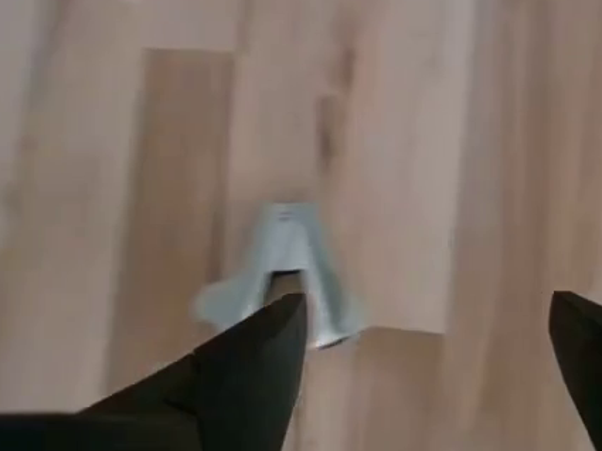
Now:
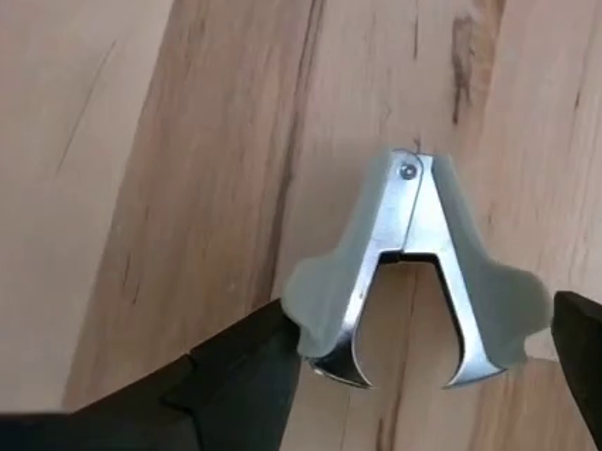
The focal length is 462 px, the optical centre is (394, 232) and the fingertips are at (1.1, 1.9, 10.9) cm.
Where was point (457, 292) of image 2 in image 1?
[315, 291]
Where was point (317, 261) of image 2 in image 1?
[221, 285]
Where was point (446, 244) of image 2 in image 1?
[311, 261]
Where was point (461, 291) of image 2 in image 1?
[318, 290]
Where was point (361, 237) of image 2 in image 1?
[256, 263]
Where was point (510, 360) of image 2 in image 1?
[350, 331]
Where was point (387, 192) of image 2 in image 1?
[271, 232]
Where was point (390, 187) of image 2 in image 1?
[273, 229]
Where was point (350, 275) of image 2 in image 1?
[248, 288]
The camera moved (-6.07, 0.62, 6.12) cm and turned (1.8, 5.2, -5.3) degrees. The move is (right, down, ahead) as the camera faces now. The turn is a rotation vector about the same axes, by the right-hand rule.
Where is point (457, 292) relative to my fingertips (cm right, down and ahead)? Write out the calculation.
Match in image 1: (315, 291)
Lens distortion: small
Corrected for the turn = (315, 291) rotated by (-1.8, -5.2, 5.3) degrees = (265, 297)
Disparity in x = 265 − 457 = -192 px
Pixels from centre = 265 − 394 = -129 px
Depth = (focal length × move right − pixels from centre × move ahead) ÷ disparity = (462 × (-6.07) − (-129) × 6.12) ÷ (-192) = (-2804.34 − (-789.48)) ÷ (-192) = -2014.86 ÷ (-192) = 10.5 cm
Right of the camera = (x − centre x) × depth ÷ focal length = (457 − 394) × 10.5 ÷ 462 = 1.4 cm
Down from the camera = (y − centre y) × depth ÷ focal length = (292 − 232) × 10.5 ÷ 462 = 1.4 cm
From the fingertips = (right, down, depth) − fingertips = (1.4, 1.4, 10.5) − (1.1, 1.9, 10.9) = (0.3, -0.5, -0.4) cm
Would closing now pinch that exact spot? yes
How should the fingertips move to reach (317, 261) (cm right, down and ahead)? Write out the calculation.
Match in image 1: (221, 285)
Lens distortion: small
Corrected for the turn = (221, 285) rotated by (-1.8, -5.2, 5.3) degrees = (166, 283)
Disparity in x = 166 − 317 = -151 px
Pixels from centre = 166 − 394 = -228 px
Depth = (focal length × move right − pixels from centre × move ahead) ÷ disparity = (462 × (-6.07) − (-228) × 6.12) ÷ (-151) = (-2804.34 − (-1395.36)) ÷ (-151) = -1408.98 ÷ (-151) = 9.3 cm
Right of the camera = (x − centre x) × depth ÷ focal length = (317 − 394) × 9.3 ÷ 462 = -1.6 cm
Down from the camera = (y − centre y) × depth ÷ focal length = (261 − 232) × 9.3 ÷ 462 = 0.6 cm
From the fingertips = (right, down, depth) − fingertips = (-1.6, 0.6, 9.3) − (1.1, 1.9, 10.9) = (-2.7, -1.3, -1.6) cm
Would closing now pinch that exact spot? maybe
